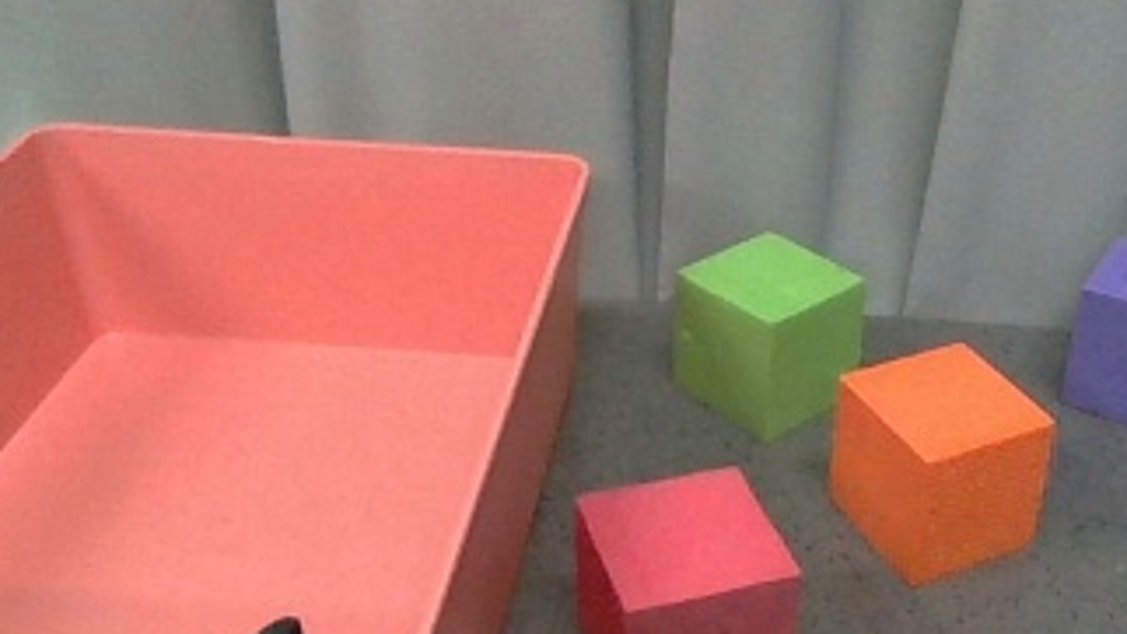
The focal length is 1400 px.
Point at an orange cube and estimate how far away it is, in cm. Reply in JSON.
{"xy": [943, 453], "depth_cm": 50.6}
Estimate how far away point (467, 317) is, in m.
0.646
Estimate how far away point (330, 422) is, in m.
0.606
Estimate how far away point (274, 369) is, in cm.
63.8
